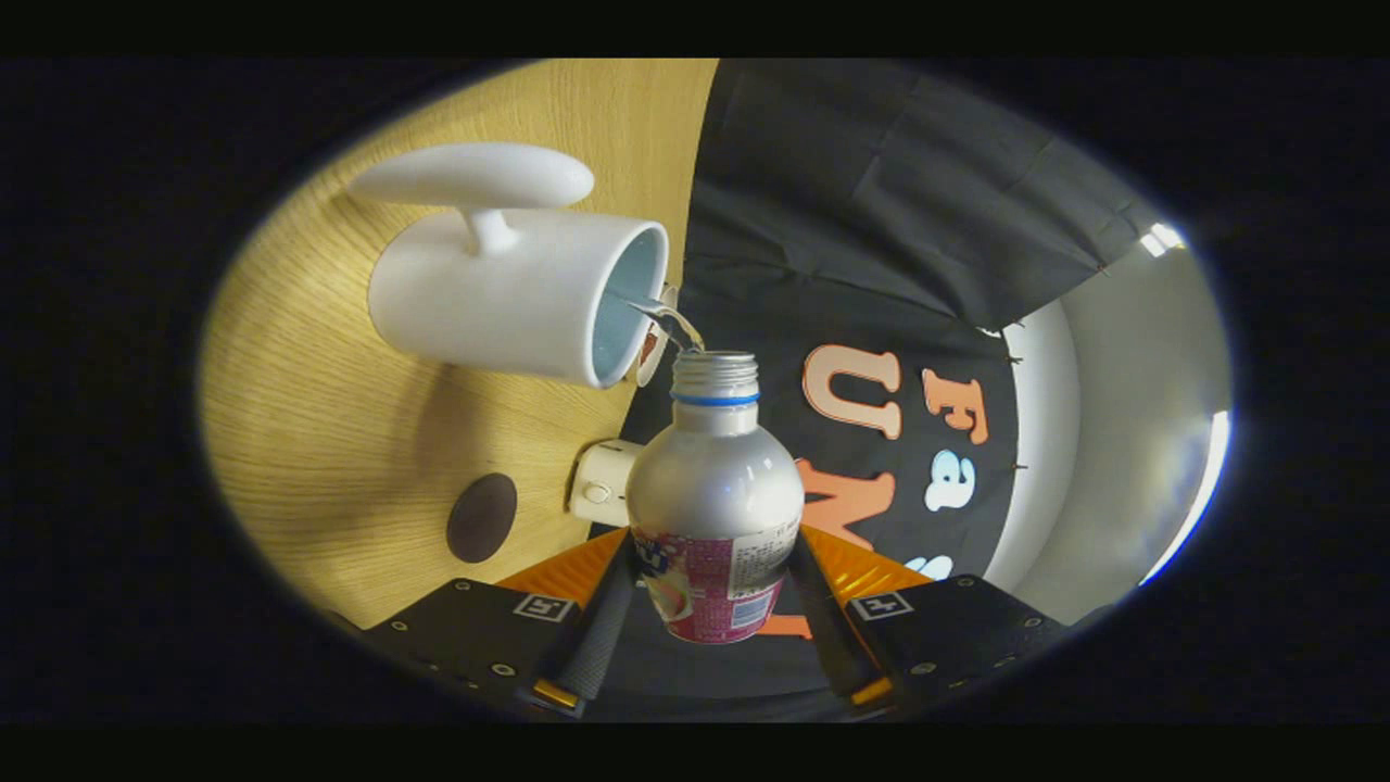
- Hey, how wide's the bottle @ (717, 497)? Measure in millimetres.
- A gripper closing on the bottle @ (717, 497) needs an opening of about 58 mm.
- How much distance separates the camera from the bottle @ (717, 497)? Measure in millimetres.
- Relative to the camera, the bottle @ (717, 497) sits at a depth of 100 mm.
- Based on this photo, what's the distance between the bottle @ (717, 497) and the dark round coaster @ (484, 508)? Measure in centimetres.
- From the bottle @ (717, 497) to the dark round coaster @ (484, 508) it is 22.0 cm.
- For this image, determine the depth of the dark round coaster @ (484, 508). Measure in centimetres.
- The distance from the camera to the dark round coaster @ (484, 508) is 22.3 cm.
